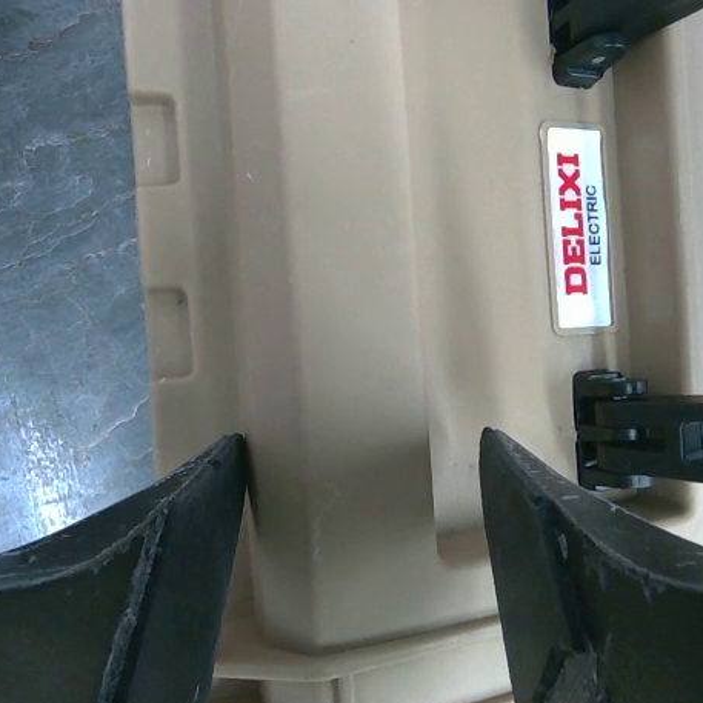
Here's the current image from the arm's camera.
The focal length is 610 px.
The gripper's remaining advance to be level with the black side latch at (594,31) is 0.100 metres.
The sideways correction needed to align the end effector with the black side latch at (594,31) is 0.066 metres to the right.
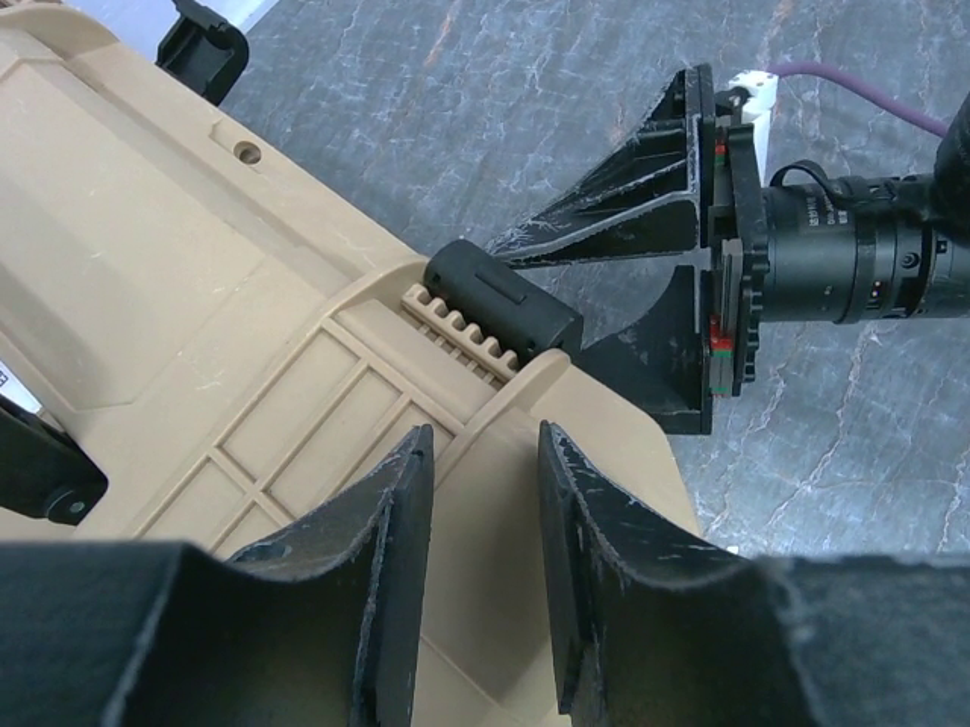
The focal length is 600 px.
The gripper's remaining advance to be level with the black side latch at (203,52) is 0.265 metres.
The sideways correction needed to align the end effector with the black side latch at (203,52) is 0.159 metres to the left.
